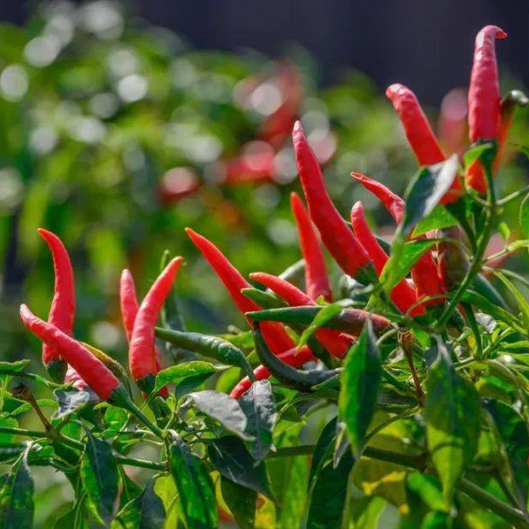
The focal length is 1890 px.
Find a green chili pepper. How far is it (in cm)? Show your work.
Pixel: (208, 347)
Edges: (156, 328), (251, 365)
Span in the image = sqrt((251 - 156)^2 + (365 - 328)^2) = 102 px
Actual span ≈ 4.1 cm
Depth = focal length * actual span / span in the image = 1890 * 4.1 / 102 = 76.0 cm
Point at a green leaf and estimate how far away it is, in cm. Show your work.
Pixel: (450, 420)
Edges: (440, 343), (451, 497)
Span in the image = sqrt((451 - 440)^2 + (497 - 343)^2) = 154 px
Actual span ≈ 5.7 cm
Depth = focal length * actual span / span in the image = 1890 * 5.7 / 154 = 70.0 cm
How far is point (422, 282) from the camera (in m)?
0.770
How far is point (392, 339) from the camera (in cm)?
75.9
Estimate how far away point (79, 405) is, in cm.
72.7
